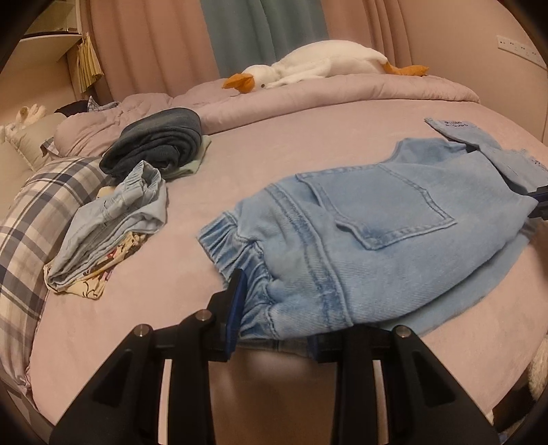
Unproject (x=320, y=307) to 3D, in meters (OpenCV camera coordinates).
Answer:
(0.018, 0.034, 0.080)

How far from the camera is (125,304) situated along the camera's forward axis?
0.159m

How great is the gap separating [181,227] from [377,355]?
0.752 feet

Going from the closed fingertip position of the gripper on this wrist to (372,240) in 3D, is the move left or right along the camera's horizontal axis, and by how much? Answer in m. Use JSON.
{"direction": "right", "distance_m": 0.053}

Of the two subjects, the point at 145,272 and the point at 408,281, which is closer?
the point at 408,281

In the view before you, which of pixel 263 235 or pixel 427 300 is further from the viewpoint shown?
pixel 263 235

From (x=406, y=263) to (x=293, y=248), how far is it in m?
0.060

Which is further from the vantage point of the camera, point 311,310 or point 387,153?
point 387,153

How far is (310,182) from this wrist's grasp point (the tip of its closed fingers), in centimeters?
7.7

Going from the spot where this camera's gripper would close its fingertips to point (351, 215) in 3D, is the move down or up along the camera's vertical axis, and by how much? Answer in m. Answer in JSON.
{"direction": "up", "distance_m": 0.040}

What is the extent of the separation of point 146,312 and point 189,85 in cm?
134.4

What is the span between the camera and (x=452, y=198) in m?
0.133

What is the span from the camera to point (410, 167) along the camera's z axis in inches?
7.17

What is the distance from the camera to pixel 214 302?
8.6 centimetres

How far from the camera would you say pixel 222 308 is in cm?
8.2

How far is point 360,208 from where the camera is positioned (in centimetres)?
13.3

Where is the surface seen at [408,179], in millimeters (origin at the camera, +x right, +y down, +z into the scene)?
(121, -40, 162)

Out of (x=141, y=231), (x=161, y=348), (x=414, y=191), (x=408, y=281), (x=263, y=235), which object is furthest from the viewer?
(x=141, y=231)

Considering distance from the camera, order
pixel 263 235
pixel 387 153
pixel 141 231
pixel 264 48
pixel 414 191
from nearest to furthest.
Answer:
1. pixel 263 235
2. pixel 414 191
3. pixel 141 231
4. pixel 387 153
5. pixel 264 48

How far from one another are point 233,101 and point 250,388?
1.940ft

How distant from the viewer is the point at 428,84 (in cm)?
49.7

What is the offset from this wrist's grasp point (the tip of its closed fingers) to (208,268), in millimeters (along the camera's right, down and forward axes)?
(-59, 5, 47)

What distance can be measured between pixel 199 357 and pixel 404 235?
119 mm

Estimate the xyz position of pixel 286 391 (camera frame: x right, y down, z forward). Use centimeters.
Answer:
(0.6, 9.7, 9.3)

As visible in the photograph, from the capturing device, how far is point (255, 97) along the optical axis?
49.5 cm

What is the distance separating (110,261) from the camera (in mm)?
200

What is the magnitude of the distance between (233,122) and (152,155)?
0.868 ft
